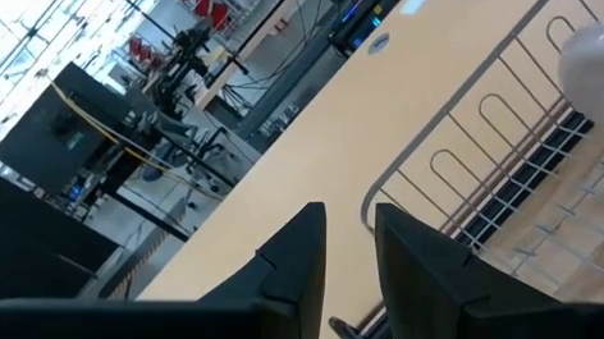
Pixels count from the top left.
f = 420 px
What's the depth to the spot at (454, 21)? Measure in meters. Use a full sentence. The spot at (454, 21) has a depth from the camera of 0.852 meters.
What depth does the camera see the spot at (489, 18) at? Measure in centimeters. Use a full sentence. In camera coordinates, the spot at (489, 18) has a depth of 75.7 centimeters.
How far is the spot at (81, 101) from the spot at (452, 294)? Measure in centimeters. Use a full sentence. The actual distance between the spot at (81, 101) and the spot at (452, 294) is close to 256.5 centimeters.
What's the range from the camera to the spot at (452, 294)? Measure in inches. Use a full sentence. The spot at (452, 294) appears at a camera distance of 2.4 inches.
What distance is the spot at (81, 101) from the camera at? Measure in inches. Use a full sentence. The estimated depth of the spot at (81, 101) from the camera is 89.6 inches.
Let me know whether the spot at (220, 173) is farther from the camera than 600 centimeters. No.
